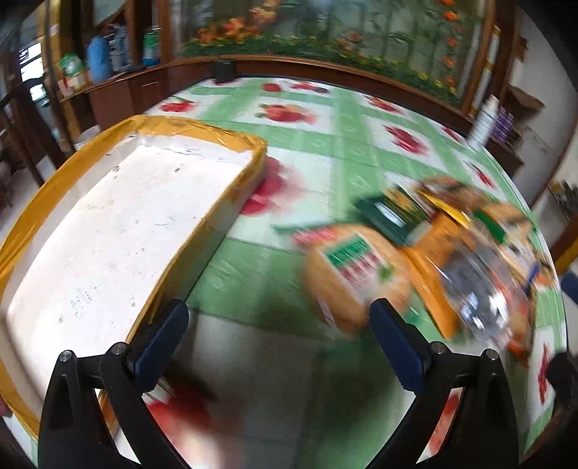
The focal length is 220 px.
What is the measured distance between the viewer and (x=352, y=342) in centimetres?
12.0

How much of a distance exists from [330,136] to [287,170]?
10.8 cm

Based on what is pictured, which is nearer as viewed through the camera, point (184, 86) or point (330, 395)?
point (330, 395)

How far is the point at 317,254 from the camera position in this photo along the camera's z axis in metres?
0.137

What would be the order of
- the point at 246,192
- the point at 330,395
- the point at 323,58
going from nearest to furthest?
the point at 330,395
the point at 246,192
the point at 323,58

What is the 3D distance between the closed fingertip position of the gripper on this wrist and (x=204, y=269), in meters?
0.053

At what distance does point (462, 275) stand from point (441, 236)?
0.147 feet

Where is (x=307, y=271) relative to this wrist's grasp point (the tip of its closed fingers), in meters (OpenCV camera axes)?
(0.018, -0.014, 0.003)

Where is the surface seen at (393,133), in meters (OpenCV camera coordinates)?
(0.197, -0.176, 0.314)

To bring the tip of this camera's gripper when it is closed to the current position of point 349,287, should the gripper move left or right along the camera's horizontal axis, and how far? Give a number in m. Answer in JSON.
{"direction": "right", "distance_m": 0.042}

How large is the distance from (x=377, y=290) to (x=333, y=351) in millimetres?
45

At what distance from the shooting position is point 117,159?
0.202m

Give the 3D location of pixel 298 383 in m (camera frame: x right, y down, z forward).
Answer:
(0.011, 0.082, 0.104)

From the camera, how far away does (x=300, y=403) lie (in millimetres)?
97

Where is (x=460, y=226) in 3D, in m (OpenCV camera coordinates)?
(0.168, -0.010, 0.154)

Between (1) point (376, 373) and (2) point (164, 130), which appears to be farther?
(2) point (164, 130)

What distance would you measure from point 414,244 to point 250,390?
5.84 inches

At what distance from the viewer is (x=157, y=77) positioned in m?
0.914

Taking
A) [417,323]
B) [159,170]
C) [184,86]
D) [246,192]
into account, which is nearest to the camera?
[417,323]

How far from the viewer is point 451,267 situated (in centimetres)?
12.1

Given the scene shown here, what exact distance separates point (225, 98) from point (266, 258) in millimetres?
347

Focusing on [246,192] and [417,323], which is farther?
[246,192]

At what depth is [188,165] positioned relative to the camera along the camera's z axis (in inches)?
8.10

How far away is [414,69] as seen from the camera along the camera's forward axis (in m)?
0.801

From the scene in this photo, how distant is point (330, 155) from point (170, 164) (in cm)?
17.7

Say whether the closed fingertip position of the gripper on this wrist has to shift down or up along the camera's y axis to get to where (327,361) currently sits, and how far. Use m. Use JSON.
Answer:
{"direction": "down", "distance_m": 0.038}

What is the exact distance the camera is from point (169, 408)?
0.086 m
